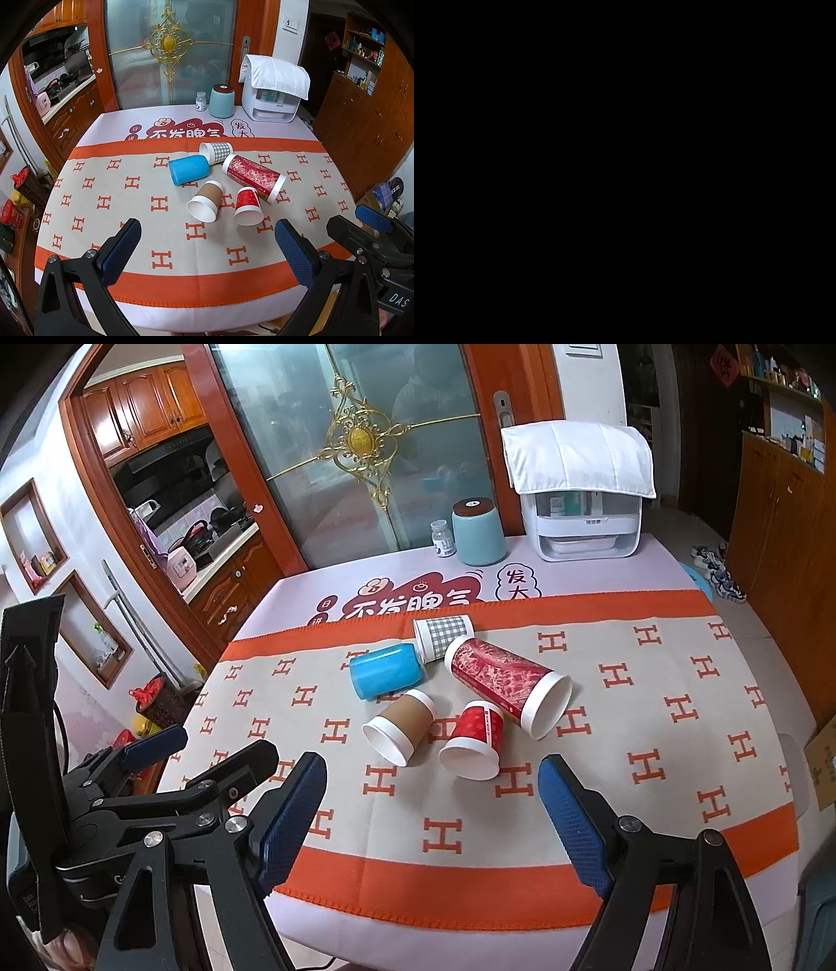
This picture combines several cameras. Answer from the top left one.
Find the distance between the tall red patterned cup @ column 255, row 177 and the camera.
~0.402 m
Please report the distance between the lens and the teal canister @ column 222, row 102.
~0.630 m
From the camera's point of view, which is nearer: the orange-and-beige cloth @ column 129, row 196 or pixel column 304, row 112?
The orange-and-beige cloth @ column 129, row 196
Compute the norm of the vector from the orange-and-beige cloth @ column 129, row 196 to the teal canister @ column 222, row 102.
~0.520 m
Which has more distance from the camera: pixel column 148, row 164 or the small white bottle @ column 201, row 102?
The small white bottle @ column 201, row 102
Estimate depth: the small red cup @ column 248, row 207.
~0.346 m
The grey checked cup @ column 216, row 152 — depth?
~0.467 m
